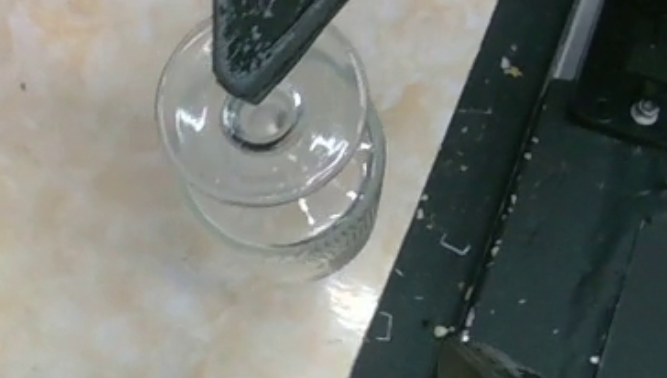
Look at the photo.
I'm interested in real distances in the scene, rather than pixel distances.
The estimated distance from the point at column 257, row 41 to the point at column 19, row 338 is 8.7 inches.
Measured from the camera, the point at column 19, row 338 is 13.8 inches away.
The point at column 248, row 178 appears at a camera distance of 9.5 inches.
